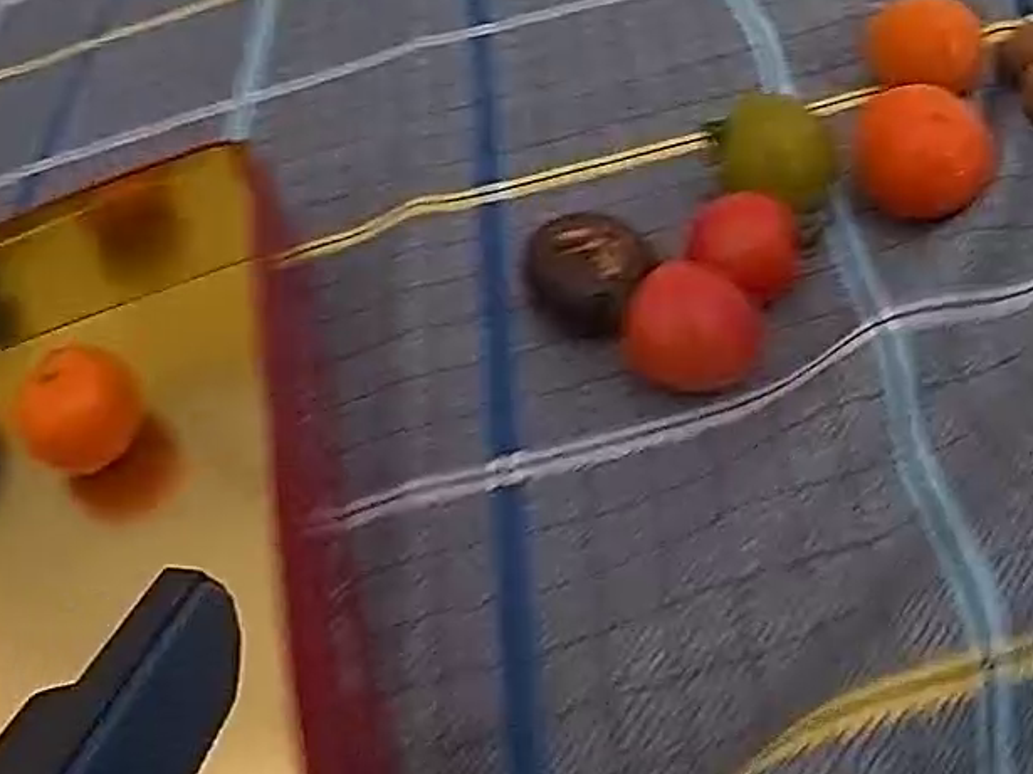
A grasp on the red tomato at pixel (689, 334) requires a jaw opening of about 1.4 inches.
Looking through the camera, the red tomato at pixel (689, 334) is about 10.0 inches away.
